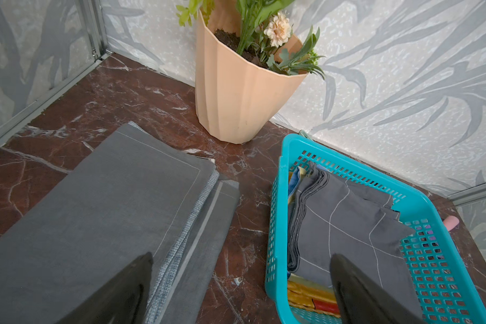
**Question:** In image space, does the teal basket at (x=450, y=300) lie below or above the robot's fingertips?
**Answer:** In the picture, the teal basket at (x=450, y=300) is below the robot's fingertips.

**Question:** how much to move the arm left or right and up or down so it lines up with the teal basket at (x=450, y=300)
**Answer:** About 347 millimeters to the right and 239 millimeters down.

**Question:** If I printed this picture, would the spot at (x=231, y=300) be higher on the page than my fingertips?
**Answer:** No.

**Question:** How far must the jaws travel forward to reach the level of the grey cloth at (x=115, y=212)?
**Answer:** That'd be 129 millimeters.

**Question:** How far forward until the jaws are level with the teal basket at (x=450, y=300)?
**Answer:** Around 105 millimeters forward.

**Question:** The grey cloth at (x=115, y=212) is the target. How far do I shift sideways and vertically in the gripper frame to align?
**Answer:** In gripper coordinates, pointing the fingers straight at the grey cloth at (x=115, y=212) calls for a shift of 169 millimeters to the left and 82 millimeters down.

